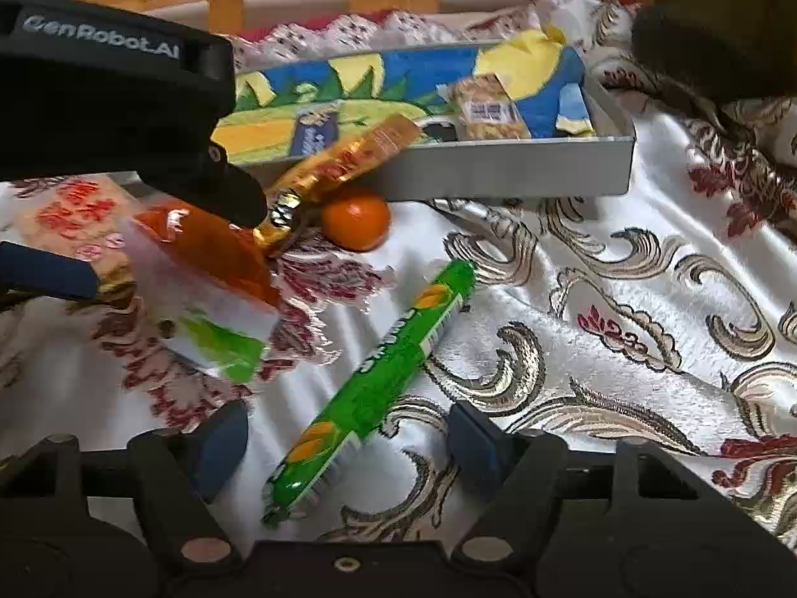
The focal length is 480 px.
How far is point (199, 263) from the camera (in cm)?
17.1
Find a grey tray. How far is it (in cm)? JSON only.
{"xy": [502, 169], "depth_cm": 23.5}
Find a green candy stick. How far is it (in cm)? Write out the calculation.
Location: (374, 387)
Endpoints: (349, 379), (388, 410)
Size in pixels = √((388 − 349)² + (410 − 379)²) = 50 px
Physical size ≈ 1.7 cm
Distance from the camera = focal length × physical size / size in pixels = 480 × 1.7 / 50 = 16.3 cm
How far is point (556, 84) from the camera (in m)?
0.34
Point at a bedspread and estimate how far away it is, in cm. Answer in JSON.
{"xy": [630, 315], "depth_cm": 19.5}
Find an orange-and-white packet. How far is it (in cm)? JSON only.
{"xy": [208, 290], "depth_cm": 17.5}
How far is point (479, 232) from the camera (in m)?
0.24
